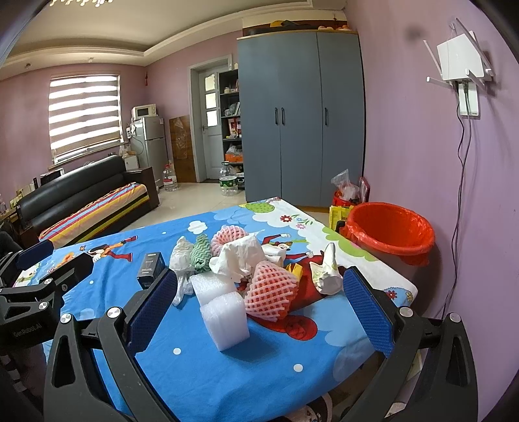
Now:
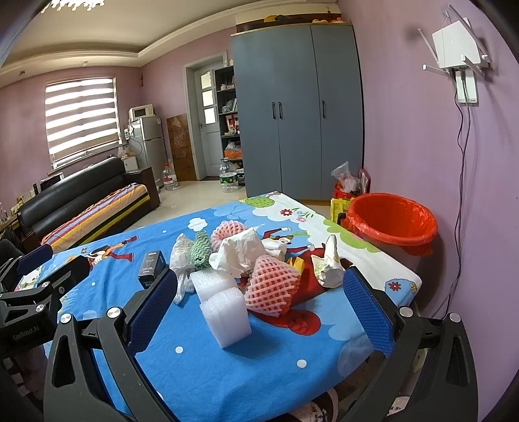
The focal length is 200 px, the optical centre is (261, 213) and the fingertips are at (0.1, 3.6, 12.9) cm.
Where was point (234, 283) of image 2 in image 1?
[233, 288]
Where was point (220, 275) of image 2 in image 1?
[220, 279]
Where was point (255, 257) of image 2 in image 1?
[255, 263]
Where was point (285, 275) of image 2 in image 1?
[284, 281]
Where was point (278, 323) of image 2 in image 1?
[276, 328]
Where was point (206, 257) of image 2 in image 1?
[207, 261]
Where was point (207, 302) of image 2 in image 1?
[208, 305]
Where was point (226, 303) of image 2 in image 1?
[226, 307]
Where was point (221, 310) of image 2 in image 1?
[221, 313]
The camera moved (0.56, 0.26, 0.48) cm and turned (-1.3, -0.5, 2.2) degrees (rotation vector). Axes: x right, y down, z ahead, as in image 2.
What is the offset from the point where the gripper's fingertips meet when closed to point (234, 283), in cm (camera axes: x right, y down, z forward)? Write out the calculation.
In image 1: (233, 288)
Lens distortion: small
With the camera's turn undone = (233, 288) rotated by (1.3, 0.5, -2.2) degrees = (238, 284)
Parallax in x = 238 - 234 = 4 px, too small to triangulate
Depth by eye ≈ 28.2 cm
Right of the camera ≈ -4.0 cm
Down from the camera ≈ 10.3 cm
From the fingertips = (right, down, depth) - fingertips = (-4.0, 10.3, 28.2) - (0.1, 3.6, 12.9) = (-4.1, 6.7, 15.3) cm
Is that point where the fingertips would close? no
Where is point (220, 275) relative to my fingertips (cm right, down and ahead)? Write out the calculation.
In image 1: (220, 279)
Lens distortion: small
With the camera's turn undone = (220, 279) rotated by (1.3, 0.5, -2.2) degrees = (225, 275)
Parallax in x = 225 - 220 = 5 px, too small to triangulate
Depth by eye ≈ 29.1 cm
Right of the camera ≈ -6.2 cm
Down from the camera ≈ 9.3 cm
From the fingertips = (right, down, depth) - fingertips = (-6.2, 9.3, 29.1) - (0.1, 3.6, 12.9) = (-6.3, 5.7, 16.2) cm
Is that point where the fingertips would close? no
